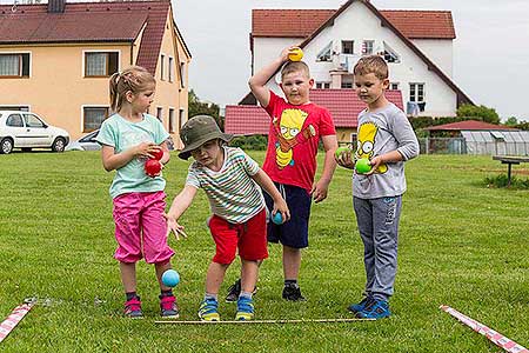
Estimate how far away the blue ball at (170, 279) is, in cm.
609.4
